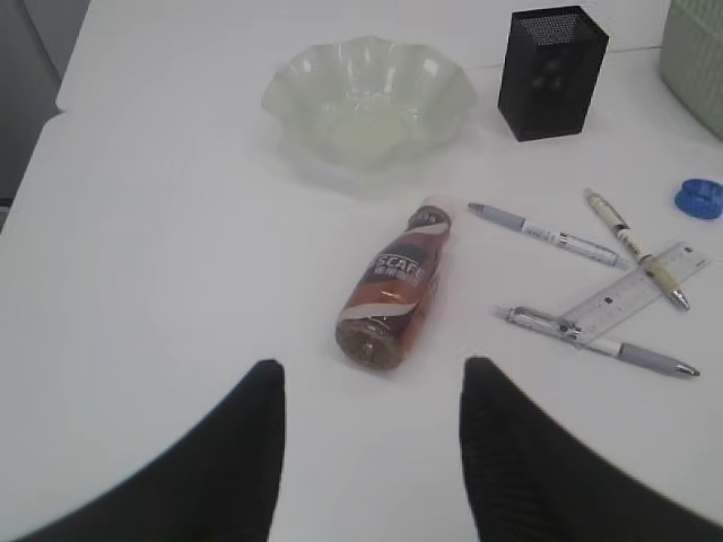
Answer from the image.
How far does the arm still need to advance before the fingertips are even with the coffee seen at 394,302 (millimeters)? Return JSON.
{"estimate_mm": 255}
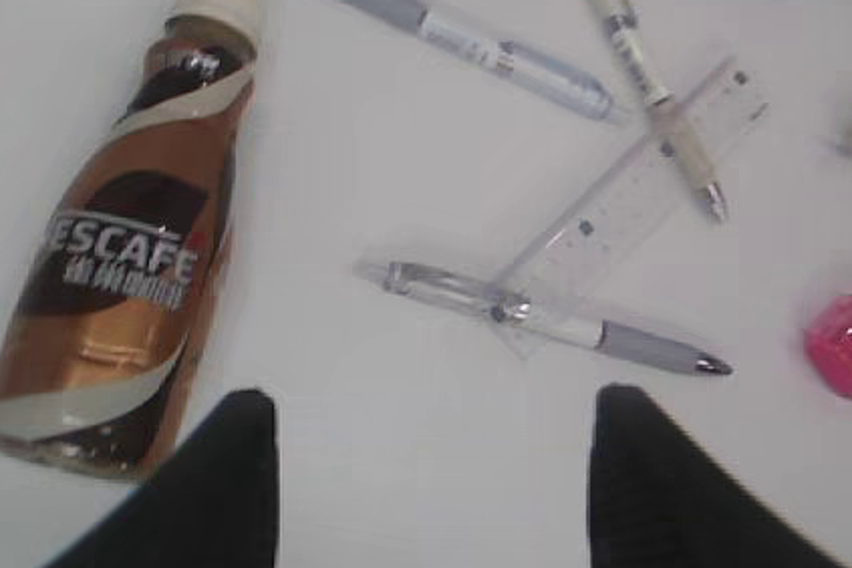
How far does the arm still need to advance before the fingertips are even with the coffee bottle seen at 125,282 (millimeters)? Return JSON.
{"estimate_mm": 161}
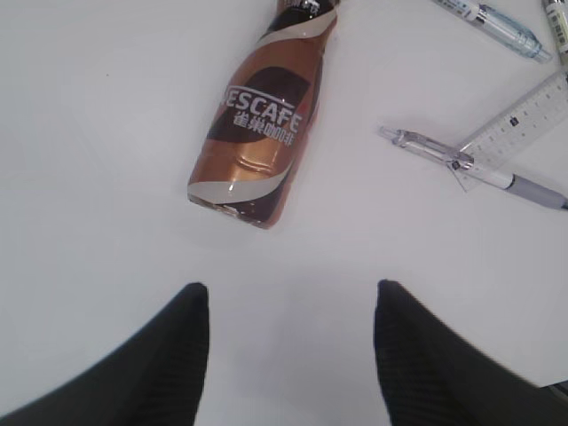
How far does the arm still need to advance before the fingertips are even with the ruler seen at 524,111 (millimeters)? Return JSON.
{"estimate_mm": 198}
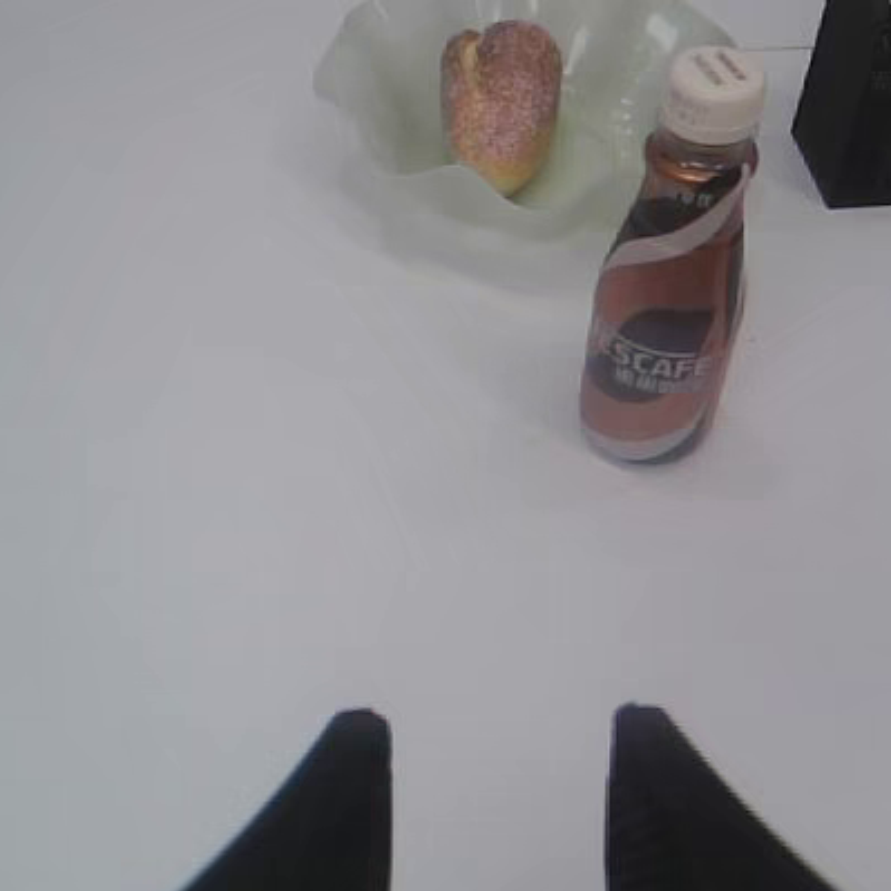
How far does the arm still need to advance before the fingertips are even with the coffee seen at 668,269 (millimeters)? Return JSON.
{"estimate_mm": 291}
